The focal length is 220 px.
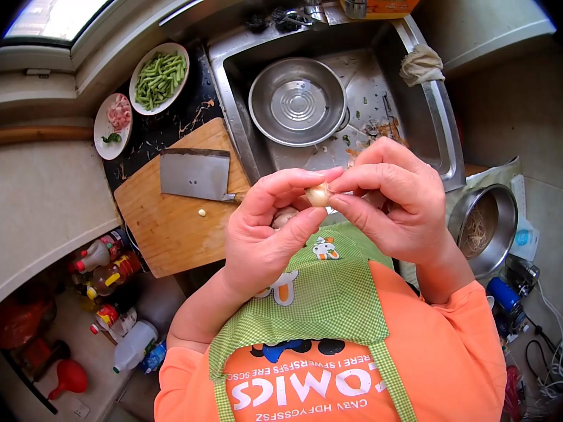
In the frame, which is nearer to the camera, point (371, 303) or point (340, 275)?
point (371, 303)

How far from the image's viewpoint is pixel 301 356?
0.176m

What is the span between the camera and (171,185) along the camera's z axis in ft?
1.600

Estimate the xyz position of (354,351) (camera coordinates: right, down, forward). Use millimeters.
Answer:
(74, 141, 177)

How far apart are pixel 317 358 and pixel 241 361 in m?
0.083

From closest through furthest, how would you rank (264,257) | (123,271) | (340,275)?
(264,257) → (340,275) → (123,271)

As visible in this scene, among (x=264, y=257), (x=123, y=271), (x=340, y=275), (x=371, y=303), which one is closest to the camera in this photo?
(x=264, y=257)

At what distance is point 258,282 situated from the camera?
171 millimetres

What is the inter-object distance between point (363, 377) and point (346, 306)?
82mm

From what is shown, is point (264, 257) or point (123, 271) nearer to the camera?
point (264, 257)

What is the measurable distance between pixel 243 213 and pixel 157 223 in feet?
1.587

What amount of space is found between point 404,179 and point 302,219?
0.080m

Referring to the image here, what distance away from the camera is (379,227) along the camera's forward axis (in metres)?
0.144

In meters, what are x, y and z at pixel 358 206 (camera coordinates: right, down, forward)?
(0.054, -0.003, 0.146)

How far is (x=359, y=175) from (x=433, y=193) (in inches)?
2.07

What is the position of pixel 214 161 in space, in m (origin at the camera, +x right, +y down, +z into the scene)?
(-0.146, -0.109, 0.449)

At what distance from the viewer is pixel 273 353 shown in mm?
181

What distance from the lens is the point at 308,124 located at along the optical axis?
2.120 feet

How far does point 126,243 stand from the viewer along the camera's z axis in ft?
1.856

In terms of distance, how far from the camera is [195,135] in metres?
0.448

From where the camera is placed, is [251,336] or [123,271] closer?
[251,336]

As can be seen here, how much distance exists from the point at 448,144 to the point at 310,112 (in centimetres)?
44.2

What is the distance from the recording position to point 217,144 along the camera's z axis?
44.8 cm
